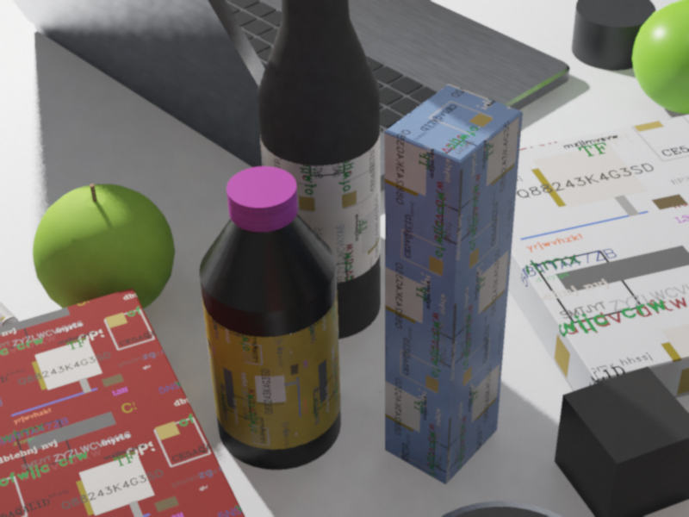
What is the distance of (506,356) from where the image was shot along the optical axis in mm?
669

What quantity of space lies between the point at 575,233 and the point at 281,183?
22.3 centimetres

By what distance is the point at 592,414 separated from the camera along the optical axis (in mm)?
572

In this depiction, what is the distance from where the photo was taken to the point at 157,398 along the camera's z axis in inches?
23.02

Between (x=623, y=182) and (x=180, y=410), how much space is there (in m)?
0.31

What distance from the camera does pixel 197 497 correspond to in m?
0.54

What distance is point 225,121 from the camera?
0.77m

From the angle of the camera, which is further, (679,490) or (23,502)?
(679,490)

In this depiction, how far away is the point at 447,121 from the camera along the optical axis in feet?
1.65

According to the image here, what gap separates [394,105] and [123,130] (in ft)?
0.60

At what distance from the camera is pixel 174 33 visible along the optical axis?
0.70 meters

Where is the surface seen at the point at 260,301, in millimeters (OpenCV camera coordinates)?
(-36, 18, 546)

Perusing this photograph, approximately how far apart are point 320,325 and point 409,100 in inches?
12.28

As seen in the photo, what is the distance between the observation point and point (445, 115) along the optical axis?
507mm

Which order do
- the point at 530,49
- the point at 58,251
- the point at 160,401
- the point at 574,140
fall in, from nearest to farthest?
the point at 160,401 → the point at 58,251 → the point at 574,140 → the point at 530,49

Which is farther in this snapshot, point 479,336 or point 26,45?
point 26,45

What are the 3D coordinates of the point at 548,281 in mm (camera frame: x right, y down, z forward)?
(108, 12, 671)
